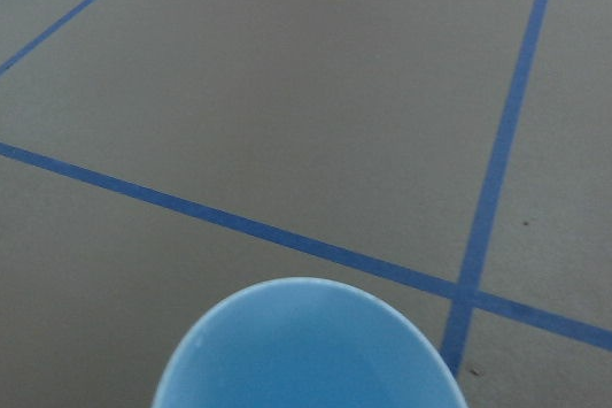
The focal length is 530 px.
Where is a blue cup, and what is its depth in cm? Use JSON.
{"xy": [247, 376], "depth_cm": 16.4}
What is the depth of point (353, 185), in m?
0.311
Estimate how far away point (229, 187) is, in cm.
32.0
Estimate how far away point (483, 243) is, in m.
0.276
